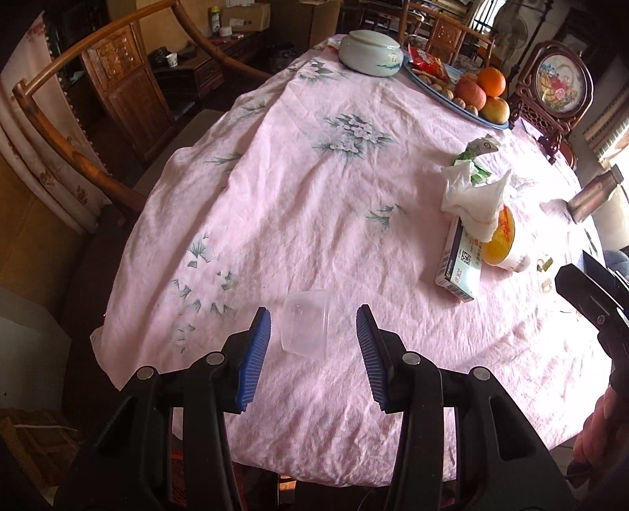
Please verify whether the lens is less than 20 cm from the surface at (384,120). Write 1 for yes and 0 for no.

0

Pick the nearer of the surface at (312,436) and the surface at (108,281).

The surface at (312,436).

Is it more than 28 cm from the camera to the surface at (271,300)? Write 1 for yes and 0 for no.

0

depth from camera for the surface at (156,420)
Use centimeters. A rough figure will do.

5 cm.

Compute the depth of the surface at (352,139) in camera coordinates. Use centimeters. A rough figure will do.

29 cm.

